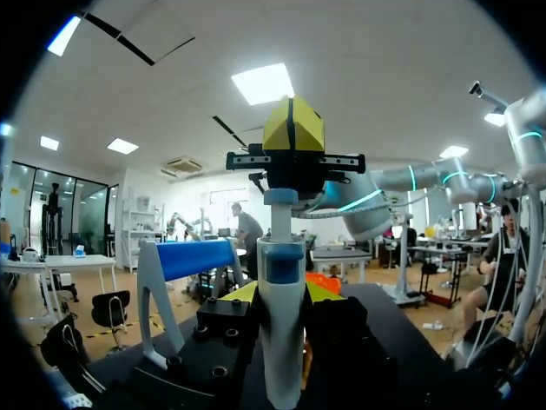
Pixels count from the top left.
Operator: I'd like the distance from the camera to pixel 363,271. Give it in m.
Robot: 1.89
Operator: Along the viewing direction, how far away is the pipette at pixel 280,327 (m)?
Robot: 0.09
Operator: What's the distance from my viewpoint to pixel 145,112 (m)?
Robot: 1.90
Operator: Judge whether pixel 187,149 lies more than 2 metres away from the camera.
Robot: Yep.
